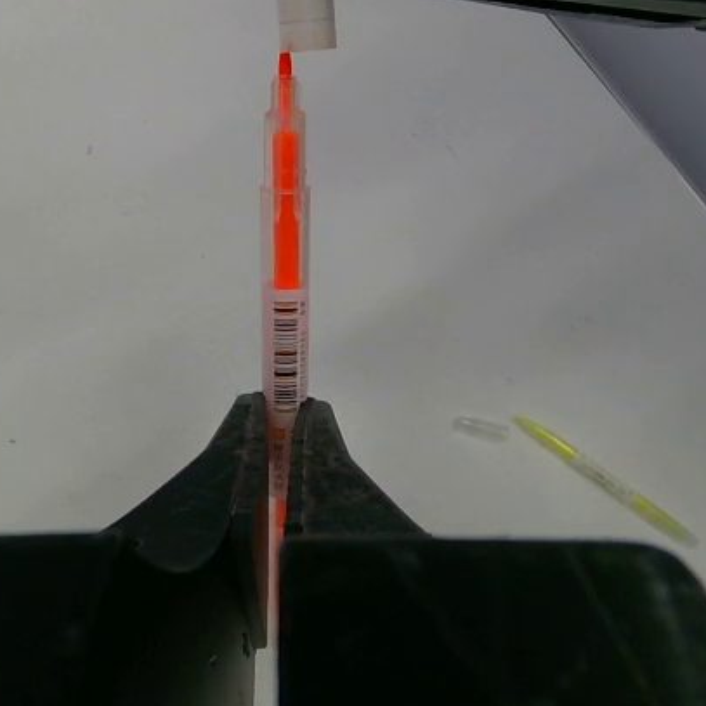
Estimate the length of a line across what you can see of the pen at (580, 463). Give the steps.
Real size ≈ 14.7 cm
Opposite edges: (516, 418), (695, 543)
Apparent size = sqrt((695 - 516)^2 + (543 - 418)^2) = 218 px
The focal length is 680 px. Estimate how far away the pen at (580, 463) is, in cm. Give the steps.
Depth = focal length * real size / apparent size = 680 * 14.7 / 218 = 45.9 cm
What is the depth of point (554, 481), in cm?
43.5
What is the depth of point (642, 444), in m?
0.468
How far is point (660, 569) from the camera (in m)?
0.034
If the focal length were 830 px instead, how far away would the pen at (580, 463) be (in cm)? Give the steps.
Depth = focal length * real size / apparent size = 830 * 14.7 / 218 = 56.0 cm
